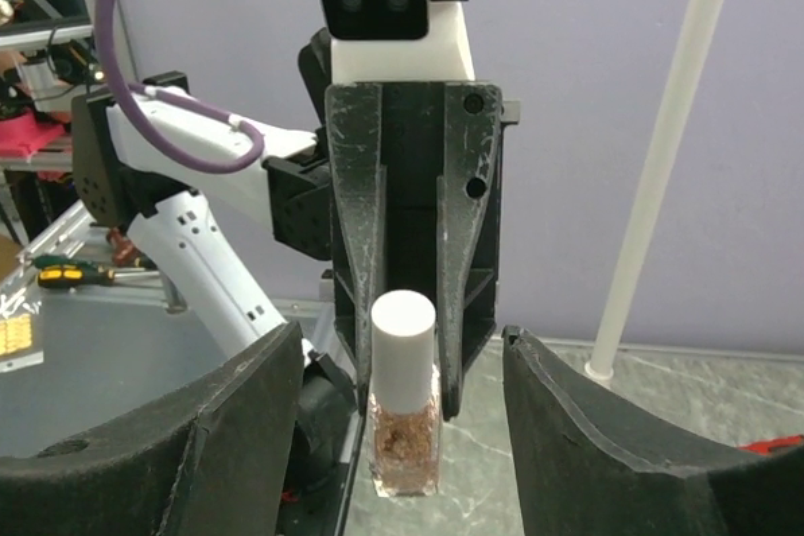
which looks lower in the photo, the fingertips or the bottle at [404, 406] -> The bottle at [404, 406] is lower in the photo.
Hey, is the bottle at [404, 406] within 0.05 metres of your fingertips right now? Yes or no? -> Yes.
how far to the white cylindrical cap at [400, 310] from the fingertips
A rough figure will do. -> Roughly 1 centimetre.
